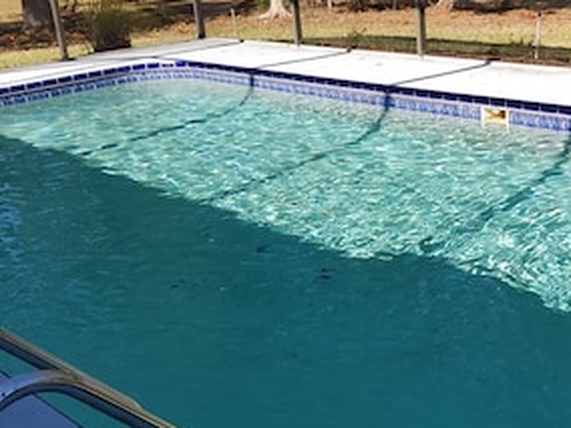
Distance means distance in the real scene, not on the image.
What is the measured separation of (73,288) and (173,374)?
53.3 inches

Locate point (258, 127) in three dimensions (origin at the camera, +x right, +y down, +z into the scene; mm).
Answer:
(-237, -792, 8692)

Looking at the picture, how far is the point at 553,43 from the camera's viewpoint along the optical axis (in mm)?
11528

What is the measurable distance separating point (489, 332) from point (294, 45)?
8.19 metres

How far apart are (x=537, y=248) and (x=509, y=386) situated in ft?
5.15

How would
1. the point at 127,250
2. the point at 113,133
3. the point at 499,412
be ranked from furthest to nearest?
the point at 113,133, the point at 127,250, the point at 499,412

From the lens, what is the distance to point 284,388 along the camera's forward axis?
13.5ft

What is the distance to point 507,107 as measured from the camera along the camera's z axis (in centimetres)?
776

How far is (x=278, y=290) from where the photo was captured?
16.9 ft

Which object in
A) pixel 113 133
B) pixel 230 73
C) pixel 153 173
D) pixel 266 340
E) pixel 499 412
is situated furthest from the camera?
pixel 230 73

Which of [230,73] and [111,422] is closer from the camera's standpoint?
[111,422]

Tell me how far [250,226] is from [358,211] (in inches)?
28.9

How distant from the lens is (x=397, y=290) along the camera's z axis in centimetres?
496

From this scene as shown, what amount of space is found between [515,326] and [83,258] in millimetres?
2829

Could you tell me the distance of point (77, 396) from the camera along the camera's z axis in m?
2.20

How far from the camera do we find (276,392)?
13.4 feet

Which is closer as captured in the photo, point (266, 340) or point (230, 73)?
point (266, 340)

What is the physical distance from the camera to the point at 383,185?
668cm

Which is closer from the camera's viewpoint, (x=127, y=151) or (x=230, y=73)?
(x=127, y=151)

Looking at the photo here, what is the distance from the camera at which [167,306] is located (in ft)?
16.8

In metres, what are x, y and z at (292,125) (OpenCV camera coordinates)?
(0.08, -0.81, 8.63)

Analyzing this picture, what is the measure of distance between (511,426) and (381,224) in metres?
2.52

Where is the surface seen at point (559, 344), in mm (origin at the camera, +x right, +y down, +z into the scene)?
(1288, 612, 4163)
